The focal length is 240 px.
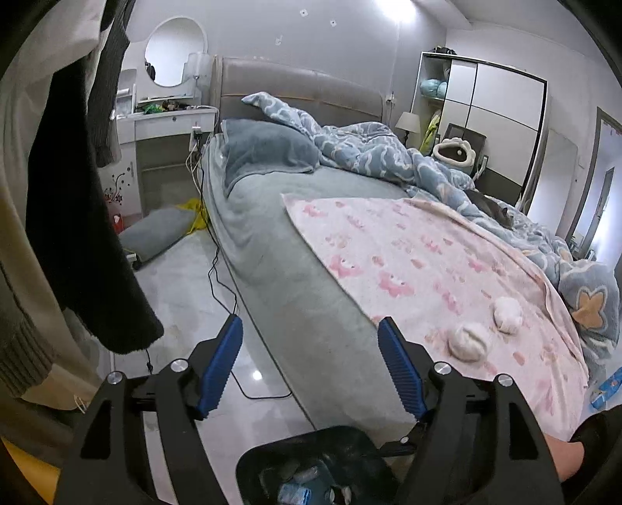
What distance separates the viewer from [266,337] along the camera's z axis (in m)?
0.618

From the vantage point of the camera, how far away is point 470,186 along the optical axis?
1256 mm

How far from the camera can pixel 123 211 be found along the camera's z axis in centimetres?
108.8

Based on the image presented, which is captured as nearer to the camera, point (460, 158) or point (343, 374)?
point (343, 374)

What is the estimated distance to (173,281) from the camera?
0.894 m

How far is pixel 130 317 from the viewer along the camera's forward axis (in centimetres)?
32.0

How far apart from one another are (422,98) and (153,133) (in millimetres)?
2743

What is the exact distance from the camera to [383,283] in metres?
0.385

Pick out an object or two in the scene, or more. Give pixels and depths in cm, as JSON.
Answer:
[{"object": "grey pillow", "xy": [156, 233], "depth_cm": 101.1}, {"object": "blue duvet", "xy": [369, 152], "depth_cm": 97.8}, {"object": "pink blanket", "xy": [408, 253], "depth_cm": 47.3}, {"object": "grey bed", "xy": [272, 233], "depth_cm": 56.1}]

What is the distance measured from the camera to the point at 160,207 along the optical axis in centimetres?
142.0

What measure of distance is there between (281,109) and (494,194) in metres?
1.996

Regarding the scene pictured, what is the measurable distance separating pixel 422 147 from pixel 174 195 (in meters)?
2.575

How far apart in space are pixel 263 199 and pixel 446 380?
64.1 cm

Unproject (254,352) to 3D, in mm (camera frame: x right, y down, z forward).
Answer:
(-174, 303, 707)

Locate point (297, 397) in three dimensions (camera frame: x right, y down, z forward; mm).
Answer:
(-28, 340, 509)

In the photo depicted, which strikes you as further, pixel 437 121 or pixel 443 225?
pixel 437 121

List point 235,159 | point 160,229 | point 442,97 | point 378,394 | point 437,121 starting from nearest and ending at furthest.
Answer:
point 378,394
point 235,159
point 160,229
point 442,97
point 437,121

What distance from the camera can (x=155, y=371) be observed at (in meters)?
0.559
